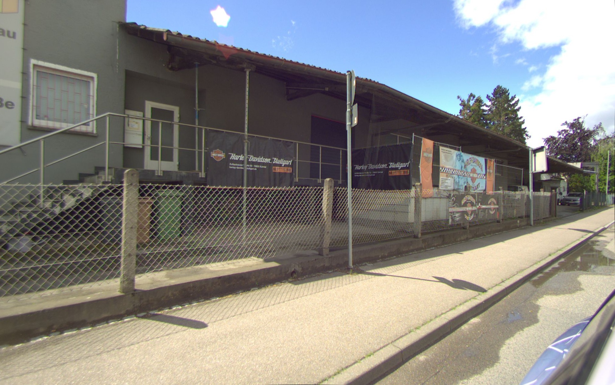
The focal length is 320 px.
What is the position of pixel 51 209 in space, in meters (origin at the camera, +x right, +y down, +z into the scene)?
(-4.57, 0.35, 5.76)

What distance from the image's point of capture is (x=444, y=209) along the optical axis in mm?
10747

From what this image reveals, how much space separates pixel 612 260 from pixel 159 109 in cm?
1296

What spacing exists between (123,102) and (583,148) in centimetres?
7937

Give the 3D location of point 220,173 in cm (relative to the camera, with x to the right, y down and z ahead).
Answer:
(-208, -38, 798)

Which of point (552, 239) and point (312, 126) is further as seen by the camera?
point (312, 126)

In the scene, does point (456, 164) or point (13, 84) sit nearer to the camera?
point (13, 84)

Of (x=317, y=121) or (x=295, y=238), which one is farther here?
(x=317, y=121)

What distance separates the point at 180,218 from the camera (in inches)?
298

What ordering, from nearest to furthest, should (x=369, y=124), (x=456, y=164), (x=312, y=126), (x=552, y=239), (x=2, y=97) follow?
(x=2, y=97)
(x=552, y=239)
(x=456, y=164)
(x=312, y=126)
(x=369, y=124)

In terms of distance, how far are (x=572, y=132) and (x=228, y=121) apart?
7845cm

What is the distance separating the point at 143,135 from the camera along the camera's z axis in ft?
28.8

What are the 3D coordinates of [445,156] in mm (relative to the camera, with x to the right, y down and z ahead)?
(4776, -1061, 10719)

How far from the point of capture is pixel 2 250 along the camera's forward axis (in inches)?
221

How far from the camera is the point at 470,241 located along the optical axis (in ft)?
28.8

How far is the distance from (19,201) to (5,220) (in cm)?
167

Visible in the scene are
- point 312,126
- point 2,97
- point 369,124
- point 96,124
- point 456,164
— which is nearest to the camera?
point 2,97

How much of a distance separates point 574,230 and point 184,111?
14767mm

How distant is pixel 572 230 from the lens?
482 inches

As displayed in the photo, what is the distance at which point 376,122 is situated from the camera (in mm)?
15069

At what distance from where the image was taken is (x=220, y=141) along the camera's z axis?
7971 mm

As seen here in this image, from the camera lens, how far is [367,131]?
1467 centimetres

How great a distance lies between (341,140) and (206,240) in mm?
8470
